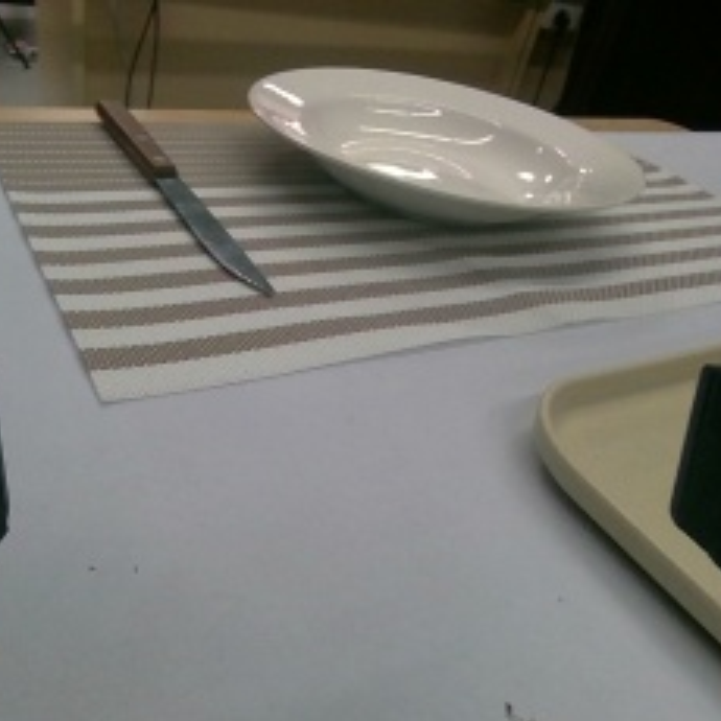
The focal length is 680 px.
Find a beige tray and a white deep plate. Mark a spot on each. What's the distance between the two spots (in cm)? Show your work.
Beige tray: pixel (641, 456), depth ≈ 21.4 cm
White deep plate: pixel (440, 142), depth ≈ 42.4 cm
Difference in the image plane ≈ 17.2 cm
Depth difference = 42.4 - 21.4 = 21.0 cm
Distance = sqrt(difference in the image plane^2 + depth difference^2) = sqrt(17.2^2 + 21.0^2) = 27.1 cm
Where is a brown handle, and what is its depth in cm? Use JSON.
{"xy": [139, 145], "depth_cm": 35.2}
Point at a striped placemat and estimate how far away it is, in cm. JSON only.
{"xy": [418, 289], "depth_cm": 28.5}
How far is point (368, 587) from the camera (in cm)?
16.2
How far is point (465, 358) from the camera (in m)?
0.25
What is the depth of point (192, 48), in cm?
140.6
